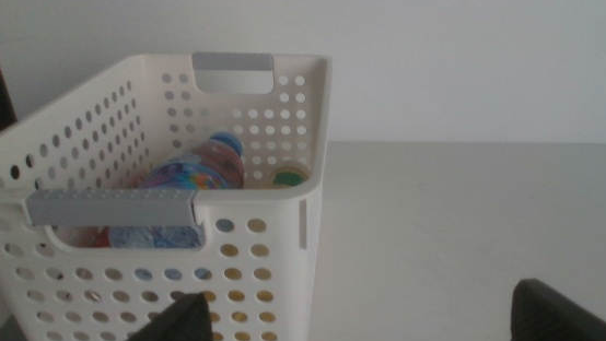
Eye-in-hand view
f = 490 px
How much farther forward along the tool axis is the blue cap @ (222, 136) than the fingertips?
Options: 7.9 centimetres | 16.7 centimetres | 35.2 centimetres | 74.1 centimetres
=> 35.2 centimetres
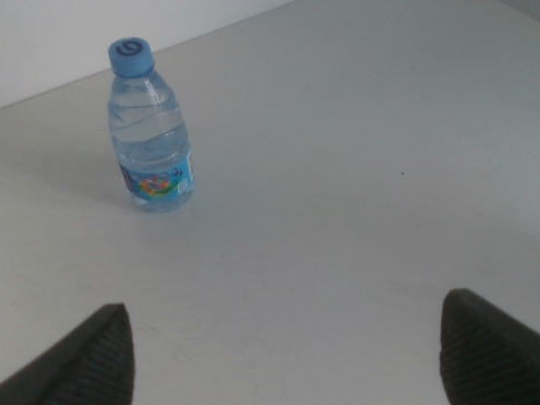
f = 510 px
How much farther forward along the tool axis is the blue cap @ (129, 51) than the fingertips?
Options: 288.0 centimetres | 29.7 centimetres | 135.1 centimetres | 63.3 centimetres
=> 29.7 centimetres
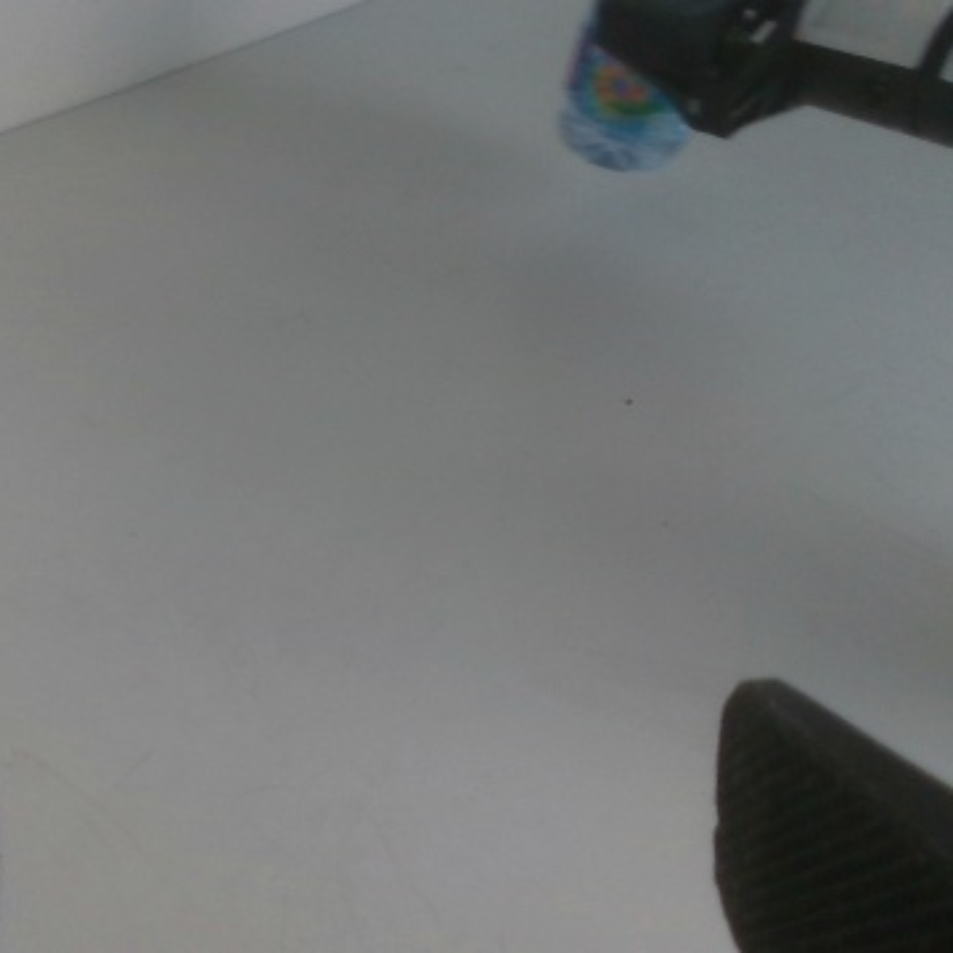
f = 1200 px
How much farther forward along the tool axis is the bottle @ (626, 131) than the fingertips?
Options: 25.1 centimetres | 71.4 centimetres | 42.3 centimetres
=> 42.3 centimetres
